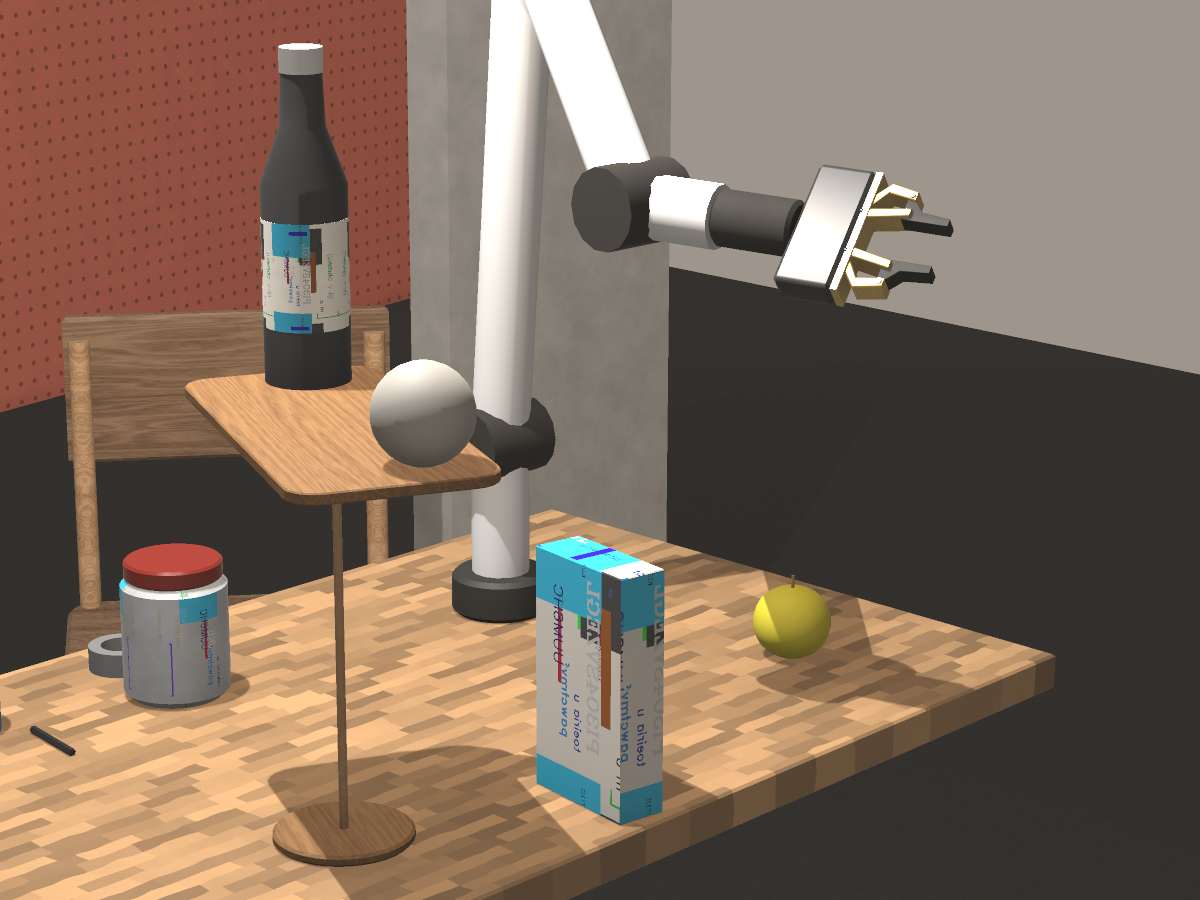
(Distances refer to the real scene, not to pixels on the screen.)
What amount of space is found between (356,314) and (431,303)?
36.8 cm

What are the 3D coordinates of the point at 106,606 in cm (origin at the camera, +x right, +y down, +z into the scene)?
(-65.1, 20.6, 381.7)

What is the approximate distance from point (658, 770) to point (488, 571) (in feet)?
1.427

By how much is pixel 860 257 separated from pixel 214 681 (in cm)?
60.1

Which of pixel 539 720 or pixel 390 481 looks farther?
pixel 539 720

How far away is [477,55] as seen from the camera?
159.27 inches

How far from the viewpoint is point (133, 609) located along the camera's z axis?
2191mm

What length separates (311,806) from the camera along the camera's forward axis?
6.590 ft

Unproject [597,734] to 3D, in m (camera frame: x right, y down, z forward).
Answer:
(-0.002, 0.197, 2.000)

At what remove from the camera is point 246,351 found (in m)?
3.759

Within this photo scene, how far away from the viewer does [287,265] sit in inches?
77.01

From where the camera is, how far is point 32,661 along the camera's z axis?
4944mm

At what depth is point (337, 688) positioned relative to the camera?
1943mm

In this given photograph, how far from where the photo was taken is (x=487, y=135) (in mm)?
2303

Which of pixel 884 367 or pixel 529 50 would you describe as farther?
pixel 884 367

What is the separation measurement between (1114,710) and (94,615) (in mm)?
1795

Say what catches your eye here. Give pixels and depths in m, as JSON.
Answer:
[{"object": "ball", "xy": [423, 413], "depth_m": 1.762}, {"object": "jar", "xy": [175, 626], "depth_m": 2.186}]

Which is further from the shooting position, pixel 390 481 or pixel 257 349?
pixel 257 349
